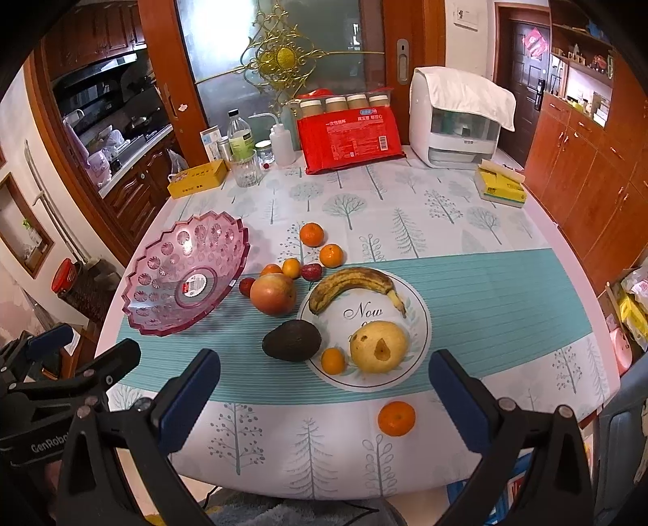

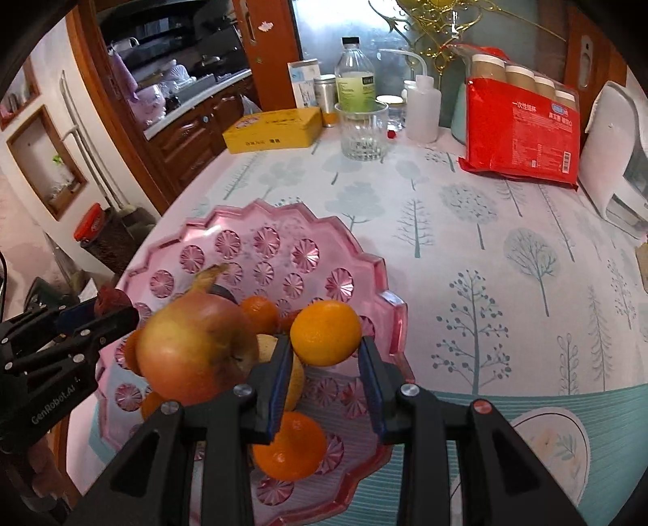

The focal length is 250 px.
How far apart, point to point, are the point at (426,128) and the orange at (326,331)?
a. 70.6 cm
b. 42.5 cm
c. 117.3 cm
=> b
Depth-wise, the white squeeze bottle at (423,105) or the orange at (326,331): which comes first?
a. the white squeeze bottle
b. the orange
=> b
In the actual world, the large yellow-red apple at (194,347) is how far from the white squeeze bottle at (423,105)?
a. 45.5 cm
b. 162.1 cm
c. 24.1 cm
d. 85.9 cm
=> a
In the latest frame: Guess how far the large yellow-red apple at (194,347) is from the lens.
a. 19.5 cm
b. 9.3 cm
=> b
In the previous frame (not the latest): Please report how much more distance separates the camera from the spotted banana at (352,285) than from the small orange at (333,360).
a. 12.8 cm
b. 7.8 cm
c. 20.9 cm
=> b
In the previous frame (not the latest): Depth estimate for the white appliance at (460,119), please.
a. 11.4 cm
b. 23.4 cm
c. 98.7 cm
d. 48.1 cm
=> d
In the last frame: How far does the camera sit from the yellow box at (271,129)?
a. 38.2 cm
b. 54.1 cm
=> a
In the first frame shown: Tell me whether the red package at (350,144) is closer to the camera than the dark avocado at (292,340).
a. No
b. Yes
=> a
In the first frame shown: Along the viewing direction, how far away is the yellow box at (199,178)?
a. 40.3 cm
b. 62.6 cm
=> b
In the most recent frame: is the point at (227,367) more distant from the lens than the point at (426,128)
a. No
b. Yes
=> a
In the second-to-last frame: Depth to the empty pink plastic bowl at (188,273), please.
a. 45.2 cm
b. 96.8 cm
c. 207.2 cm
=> a
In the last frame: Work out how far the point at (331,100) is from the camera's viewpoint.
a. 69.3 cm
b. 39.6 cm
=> b
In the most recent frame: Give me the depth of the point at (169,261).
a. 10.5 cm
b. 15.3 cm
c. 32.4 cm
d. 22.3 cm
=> d
